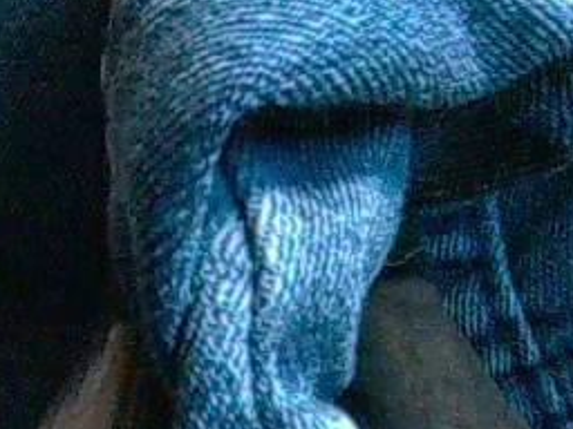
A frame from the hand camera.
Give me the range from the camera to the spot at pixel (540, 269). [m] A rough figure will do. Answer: 0.10 meters.
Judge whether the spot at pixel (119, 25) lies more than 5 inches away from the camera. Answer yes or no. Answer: No.
